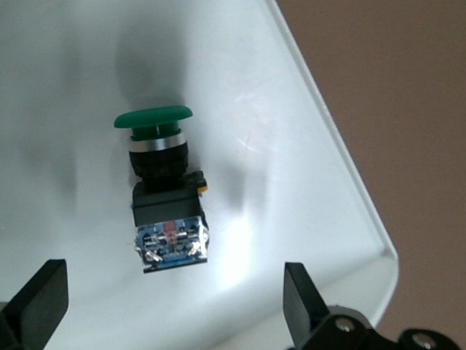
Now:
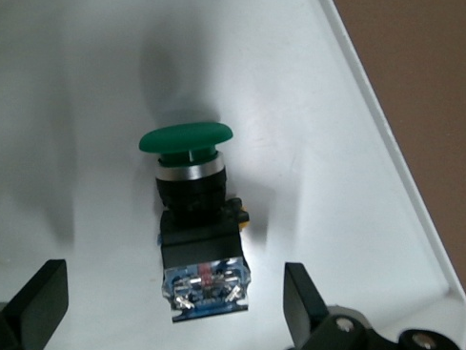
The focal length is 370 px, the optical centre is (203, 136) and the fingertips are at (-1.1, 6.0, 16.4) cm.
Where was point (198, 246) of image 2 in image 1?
[164, 207]
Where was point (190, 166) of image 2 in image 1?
[156, 139]
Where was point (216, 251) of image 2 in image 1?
[179, 211]
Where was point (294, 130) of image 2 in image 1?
[247, 112]
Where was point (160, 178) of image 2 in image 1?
[132, 151]
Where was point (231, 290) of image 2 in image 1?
[192, 245]
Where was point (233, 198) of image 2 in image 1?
[197, 171]
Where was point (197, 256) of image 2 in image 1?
[163, 215]
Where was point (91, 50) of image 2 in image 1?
[75, 45]
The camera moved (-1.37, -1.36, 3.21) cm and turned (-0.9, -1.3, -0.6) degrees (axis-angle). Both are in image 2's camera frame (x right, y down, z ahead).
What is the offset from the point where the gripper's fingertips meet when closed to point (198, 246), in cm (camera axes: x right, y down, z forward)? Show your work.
In image 1: (164, 207)
Lens distortion: small
Without the rotation = (164, 207) rotated by (0.9, 1.3, 0.6) degrees = (172, 200)
Disparity in y = 200 - 246 = -46 px
Pixels from centre = 200 - 136 = 64 px
Depth = (focal length · move down - pixels from centre · move ahead) / disparity = (370 · (-1.36) - 64 · 3.21) / (-46) = (-503.2 - 205.44) / (-46) = -708.64 / (-46) = 15.4 cm
Right of the camera = (x - centre x) · depth / focal length = (198 - 203) · 15.4 / 370 = -0.2 cm
Down from the camera = (y - centre y) · depth / focal length = (246 - 136) · 15.4 / 370 = 4.6 cm
From the fingertips = (right, down, depth) - fingertips = (-0.2, 4.6, 15.4) - (-1.1, 6.0, 16.4) = (0.9, -1.4, -1.0) cm
Would closing now pinch that exact spot? maybe
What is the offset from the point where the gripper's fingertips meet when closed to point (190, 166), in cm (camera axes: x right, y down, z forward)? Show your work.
In image 1: (156, 139)
Lens distortion: small
Without the rotation = (156, 139) rotated by (0.9, 1.3, 0.6) degrees = (165, 133)
Disparity in y = 133 - 166 = -33 px
Pixels from centre = 133 - 136 = -3 px
Depth = (focal length · move down - pixels from centre · move ahead) / disparity = (370 · (-1.36) - (-3) · 3.21) / (-33) = (-503.2 - (-9.63)) / (-33) = -493.57 / (-33) = 15.0 cm
Right of the camera = (x - centre x) · depth / focal length = (190 - 203) · 15.0 / 370 = -0.5 cm
Down from the camera = (y - centre y) · depth / focal length = (166 - 136) · 15.0 / 370 = 1.2 cm
From the fingertips = (right, down, depth) - fingertips = (-0.5, 1.2, 15.0) - (-1.1, 6.0, 16.4) = (0.6, -4.8, -1.4) cm
Would closing now pinch that exact spot? no
